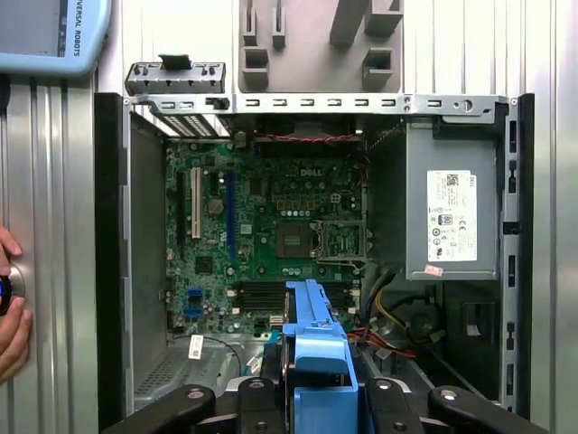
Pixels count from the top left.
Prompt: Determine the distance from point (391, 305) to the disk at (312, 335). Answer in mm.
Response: Roughly 355 mm in a straight line.

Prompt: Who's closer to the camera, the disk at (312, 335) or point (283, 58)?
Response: The nearer one is the disk at (312, 335).

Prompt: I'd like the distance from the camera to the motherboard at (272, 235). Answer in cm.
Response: About 44.6 cm.

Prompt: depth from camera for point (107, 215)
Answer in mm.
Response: Close to 288 mm.

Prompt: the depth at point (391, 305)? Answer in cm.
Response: 45.8 cm, roughly.

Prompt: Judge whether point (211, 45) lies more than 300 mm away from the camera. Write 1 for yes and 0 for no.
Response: 1

